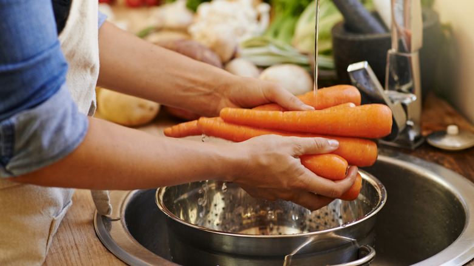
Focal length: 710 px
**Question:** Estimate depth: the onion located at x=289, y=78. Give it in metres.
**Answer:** 1.08 metres.

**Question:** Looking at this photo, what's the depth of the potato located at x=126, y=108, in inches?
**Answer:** 43 inches.

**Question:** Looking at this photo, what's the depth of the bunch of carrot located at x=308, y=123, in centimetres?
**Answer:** 78 centimetres.

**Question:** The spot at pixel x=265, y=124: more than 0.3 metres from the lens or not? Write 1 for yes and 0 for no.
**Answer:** 1

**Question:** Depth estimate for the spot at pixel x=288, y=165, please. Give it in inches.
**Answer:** 28 inches.

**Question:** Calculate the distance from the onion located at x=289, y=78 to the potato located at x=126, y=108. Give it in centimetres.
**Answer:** 25 centimetres.

